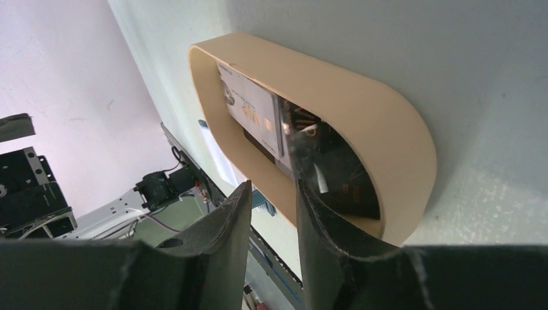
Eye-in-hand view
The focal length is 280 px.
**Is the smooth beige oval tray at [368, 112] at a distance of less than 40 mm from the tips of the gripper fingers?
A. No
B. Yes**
A. No

